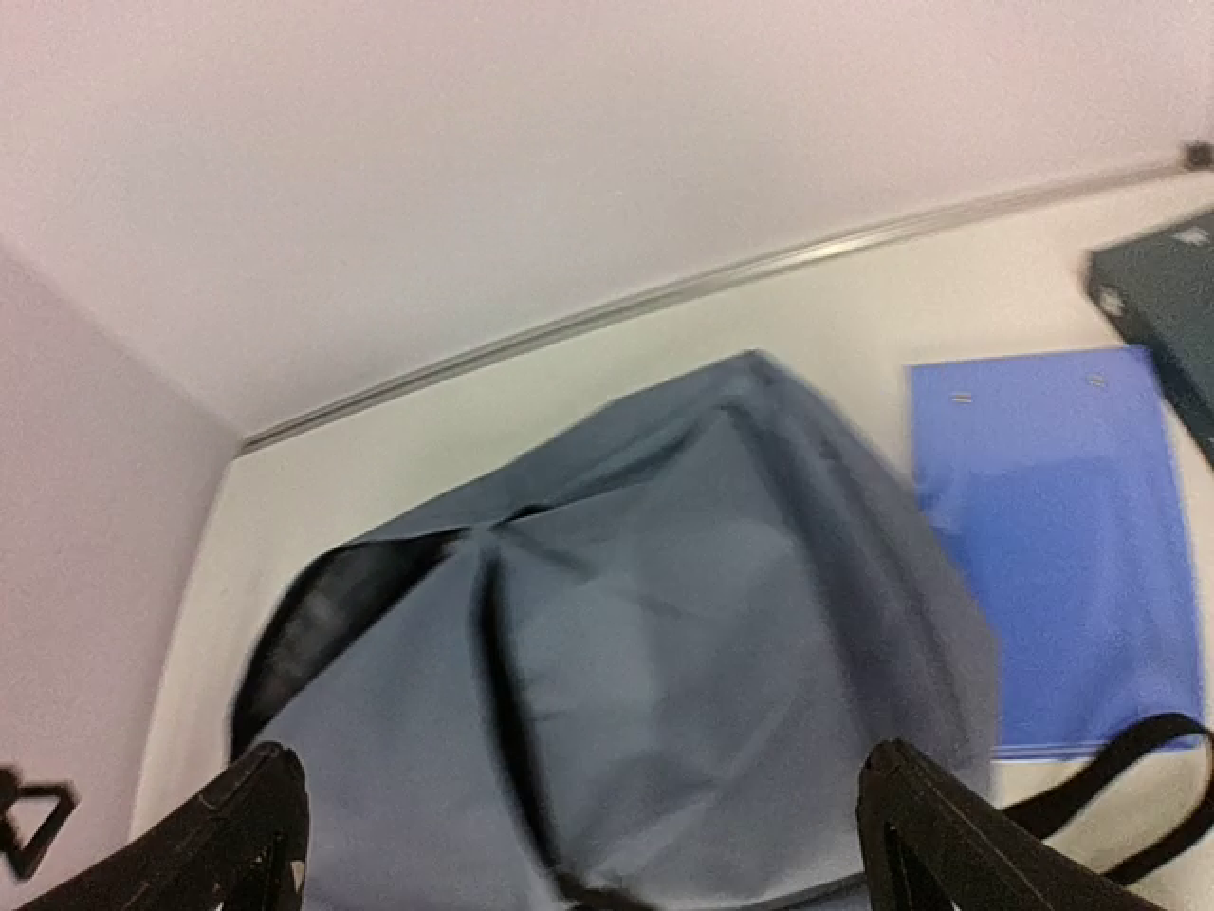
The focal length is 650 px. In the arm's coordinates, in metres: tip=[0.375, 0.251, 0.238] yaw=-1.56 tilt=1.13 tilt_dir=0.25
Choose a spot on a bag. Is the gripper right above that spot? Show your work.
Bag: pixel (604, 678)
Going straight down, the gripper lands at: (802, 815)
Offset right in the picture ≈ -0.085 m
Offset up in the picture ≈ 0.073 m
Picture right, in the arm's axes = (cos(yaw), sin(yaw)) = (cos(-1.56), sin(-1.56)) = (0.011, -1.000)
Picture up, in the arm's axes = (-sin(yaw), cos(yaw)) = (1.000, 0.011)
Move = offset right × picture right + offset up × picture up = -0.085 × (0.011, -1.000) + 0.073 × (1.000, 0.011) = (0.072, 0.086) m
Goal = tip + move = (0.375, 0.251) + (0.072, 0.086) = (0.447, 0.337) m
Length of the move = √(0.072² + 0.086²) = 0.112 m
Lined up (within 0.02 m)? 0.112 ≥ 0.02, so no
